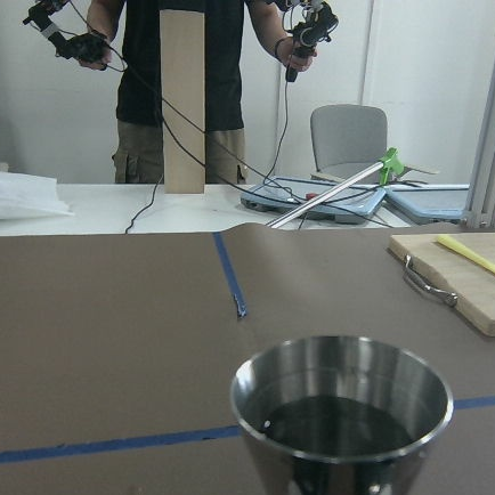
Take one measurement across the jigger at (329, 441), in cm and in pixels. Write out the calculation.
True size ≈ 6.2 cm
Opposite edges: (244, 441), (431, 441)
Size in the image = 431 − 244 = 187 px
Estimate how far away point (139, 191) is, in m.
1.26
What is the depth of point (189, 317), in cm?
48.4
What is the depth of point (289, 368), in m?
0.21
